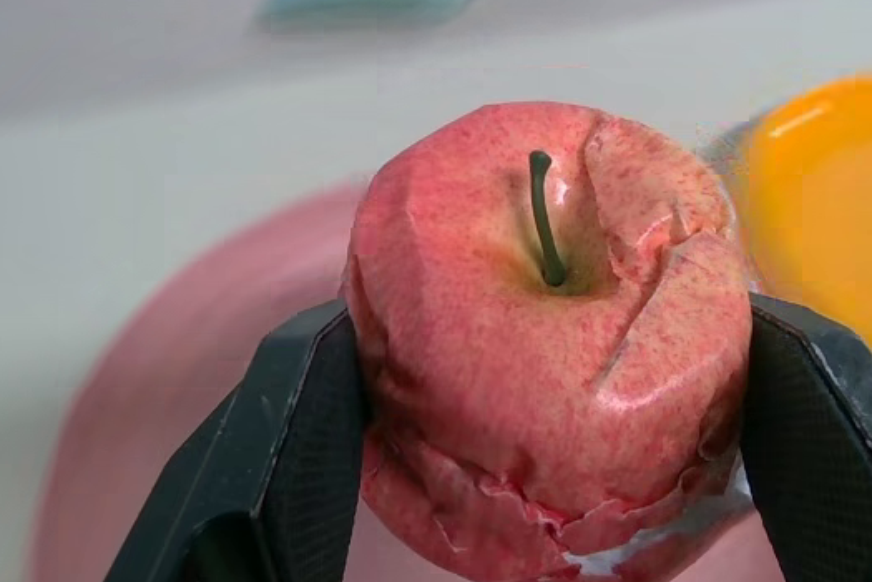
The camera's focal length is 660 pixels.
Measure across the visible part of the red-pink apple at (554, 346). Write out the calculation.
Physical size ≈ 5.1 cm
Edge pixels: (357, 333), (748, 359)
Size in pixels = √((748 - 357)² + (359 - 333)²) = 392 px
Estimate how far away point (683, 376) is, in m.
0.07
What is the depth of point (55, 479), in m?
0.16
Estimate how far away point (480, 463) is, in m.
0.08
